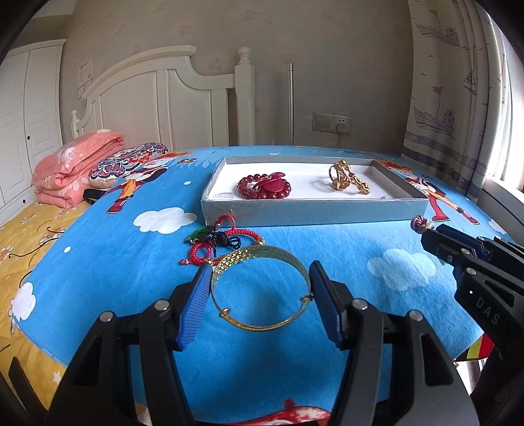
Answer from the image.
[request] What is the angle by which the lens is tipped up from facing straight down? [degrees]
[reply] 59
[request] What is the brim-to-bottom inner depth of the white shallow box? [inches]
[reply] 1.2
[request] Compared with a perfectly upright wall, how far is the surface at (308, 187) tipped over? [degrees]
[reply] 89
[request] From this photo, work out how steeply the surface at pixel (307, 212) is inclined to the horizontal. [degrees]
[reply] 85
